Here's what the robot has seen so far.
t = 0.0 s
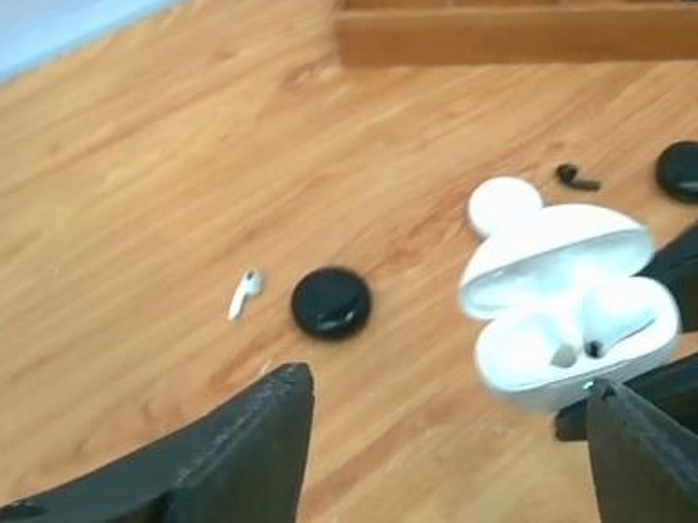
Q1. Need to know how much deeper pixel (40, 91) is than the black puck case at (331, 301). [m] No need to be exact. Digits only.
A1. 0.17

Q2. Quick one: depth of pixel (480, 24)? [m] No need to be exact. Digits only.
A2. 0.53

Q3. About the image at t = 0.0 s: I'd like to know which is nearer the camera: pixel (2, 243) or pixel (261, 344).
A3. pixel (261, 344)

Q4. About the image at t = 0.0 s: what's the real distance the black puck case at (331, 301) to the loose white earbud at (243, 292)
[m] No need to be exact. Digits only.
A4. 0.06

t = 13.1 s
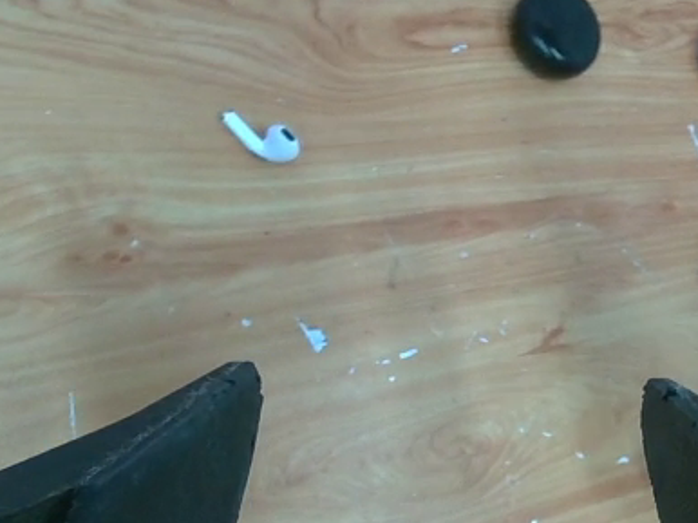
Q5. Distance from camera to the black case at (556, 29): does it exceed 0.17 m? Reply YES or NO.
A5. YES

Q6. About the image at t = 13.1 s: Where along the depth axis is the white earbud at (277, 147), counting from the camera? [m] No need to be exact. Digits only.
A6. 0.30

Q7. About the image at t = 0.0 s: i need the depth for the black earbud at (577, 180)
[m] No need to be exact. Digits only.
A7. 0.48

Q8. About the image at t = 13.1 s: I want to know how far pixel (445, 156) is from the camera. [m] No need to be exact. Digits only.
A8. 0.33

